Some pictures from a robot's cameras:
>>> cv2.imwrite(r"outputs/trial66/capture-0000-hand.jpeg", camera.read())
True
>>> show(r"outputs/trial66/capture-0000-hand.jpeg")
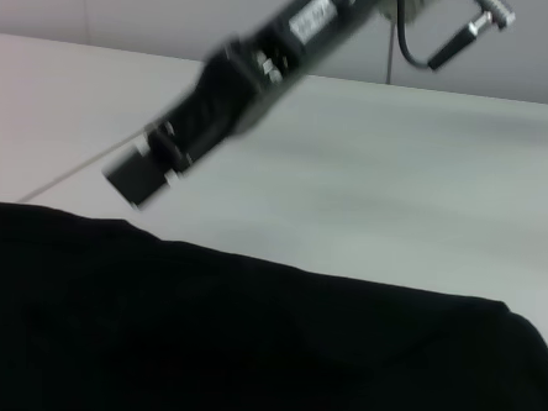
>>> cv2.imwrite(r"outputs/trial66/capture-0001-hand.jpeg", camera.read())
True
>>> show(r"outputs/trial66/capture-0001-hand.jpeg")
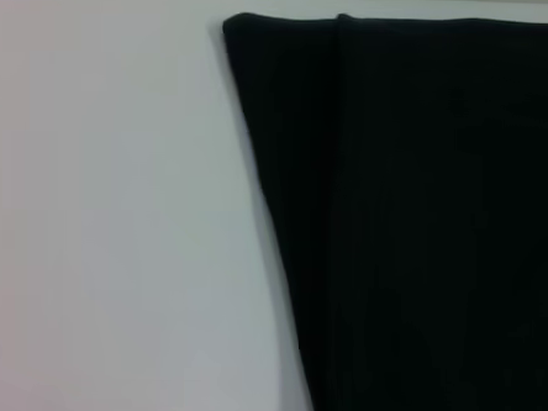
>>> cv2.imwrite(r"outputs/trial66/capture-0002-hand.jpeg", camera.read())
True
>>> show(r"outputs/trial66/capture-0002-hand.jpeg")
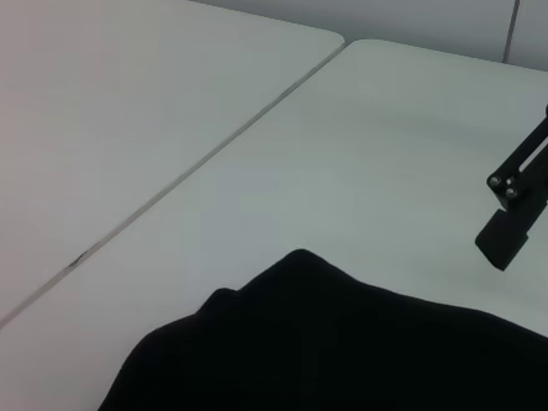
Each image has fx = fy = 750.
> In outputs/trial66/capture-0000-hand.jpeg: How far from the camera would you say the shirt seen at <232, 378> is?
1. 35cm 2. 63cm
1
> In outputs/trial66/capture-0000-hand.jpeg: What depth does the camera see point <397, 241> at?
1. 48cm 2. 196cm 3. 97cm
1
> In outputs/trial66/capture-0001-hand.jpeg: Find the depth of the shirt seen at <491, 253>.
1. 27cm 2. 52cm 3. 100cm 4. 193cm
1
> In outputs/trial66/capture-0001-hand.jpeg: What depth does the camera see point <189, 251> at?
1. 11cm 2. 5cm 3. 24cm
3
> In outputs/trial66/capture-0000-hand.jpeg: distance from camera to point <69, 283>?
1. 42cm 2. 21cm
1
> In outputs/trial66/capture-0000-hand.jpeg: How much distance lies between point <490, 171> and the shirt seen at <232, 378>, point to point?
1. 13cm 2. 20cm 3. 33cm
3
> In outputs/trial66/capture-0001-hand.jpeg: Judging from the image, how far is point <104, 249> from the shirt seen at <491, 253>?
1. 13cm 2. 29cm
1
